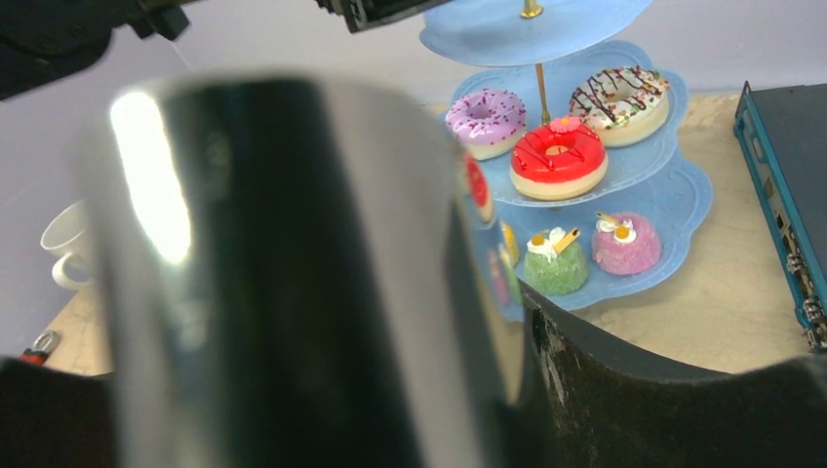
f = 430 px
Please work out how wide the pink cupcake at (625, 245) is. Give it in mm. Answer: Probably around 54 mm.
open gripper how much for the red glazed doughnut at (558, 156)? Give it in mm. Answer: Just about 67 mm.
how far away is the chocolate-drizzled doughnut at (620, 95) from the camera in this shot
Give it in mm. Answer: It's about 315 mm away.
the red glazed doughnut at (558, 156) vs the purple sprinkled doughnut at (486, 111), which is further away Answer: Farther: the purple sprinkled doughnut
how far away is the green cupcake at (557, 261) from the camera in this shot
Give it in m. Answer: That's 0.355 m.
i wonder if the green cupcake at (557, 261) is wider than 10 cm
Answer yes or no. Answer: No
